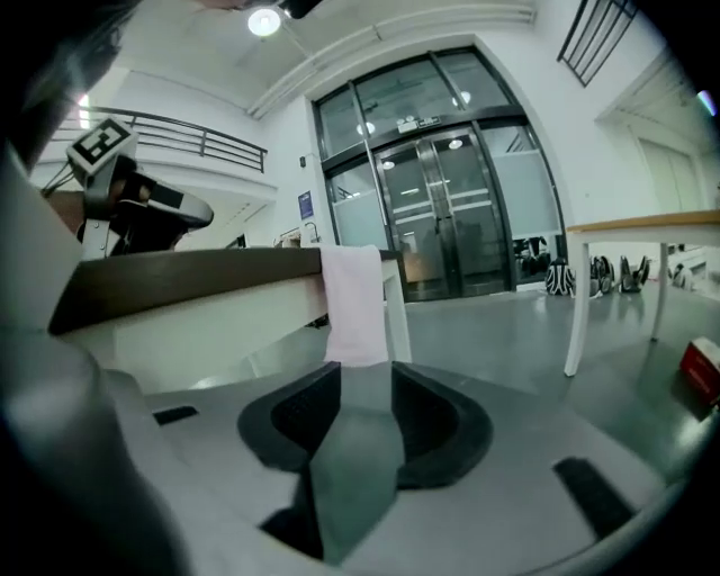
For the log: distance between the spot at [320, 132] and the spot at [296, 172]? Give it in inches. Close to 41.6 inches.
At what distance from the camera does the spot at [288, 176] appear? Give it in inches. That's 107.9 inches.
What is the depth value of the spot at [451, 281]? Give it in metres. It's about 2.248 metres away.
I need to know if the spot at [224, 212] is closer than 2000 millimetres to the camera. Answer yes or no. No
